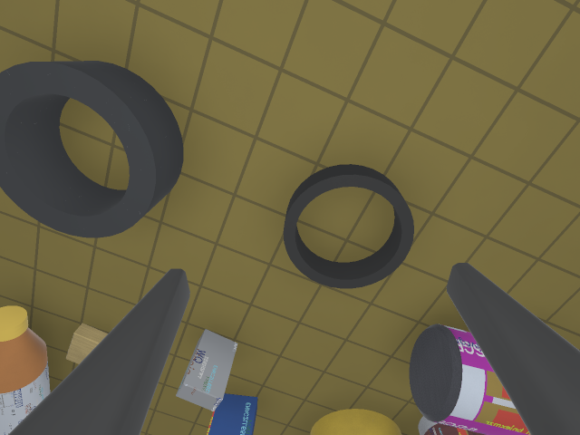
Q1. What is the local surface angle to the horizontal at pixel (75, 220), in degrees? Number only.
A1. 1

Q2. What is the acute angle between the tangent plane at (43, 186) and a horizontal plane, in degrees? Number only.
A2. 90

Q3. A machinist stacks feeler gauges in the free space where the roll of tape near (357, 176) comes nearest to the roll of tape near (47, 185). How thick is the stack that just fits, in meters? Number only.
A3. 0.085

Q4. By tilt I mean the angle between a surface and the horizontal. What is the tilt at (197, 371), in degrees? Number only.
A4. 90

